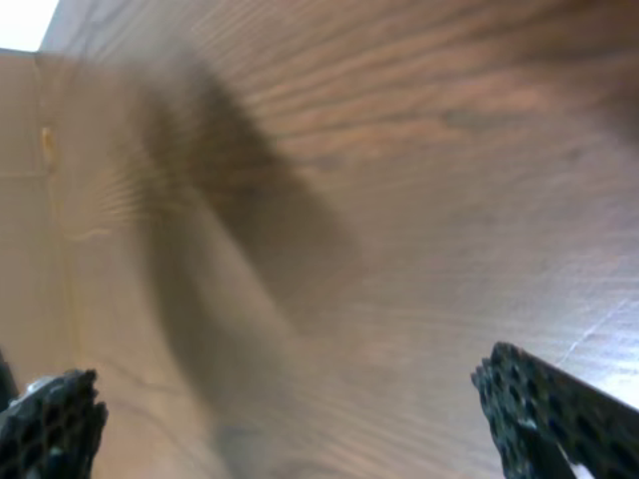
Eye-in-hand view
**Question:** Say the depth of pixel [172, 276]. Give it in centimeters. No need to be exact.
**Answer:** 41 cm

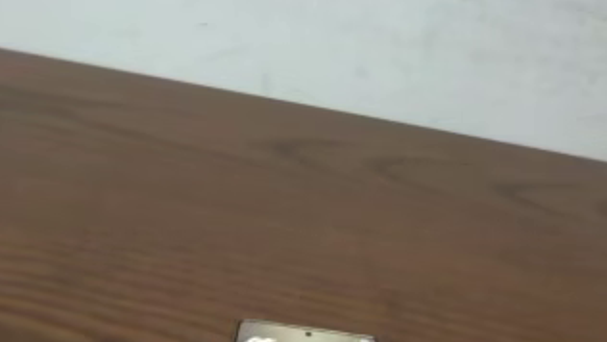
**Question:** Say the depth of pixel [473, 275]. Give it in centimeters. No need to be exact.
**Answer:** 41 cm

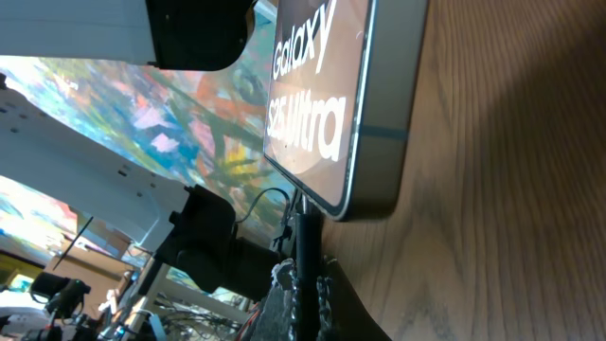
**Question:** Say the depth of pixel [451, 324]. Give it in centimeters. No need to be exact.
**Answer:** 20 cm

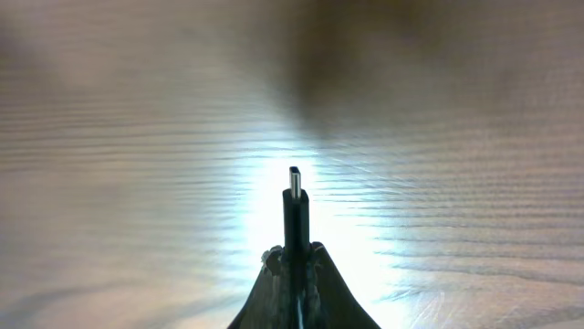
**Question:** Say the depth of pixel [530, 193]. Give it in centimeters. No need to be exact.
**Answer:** 14 cm

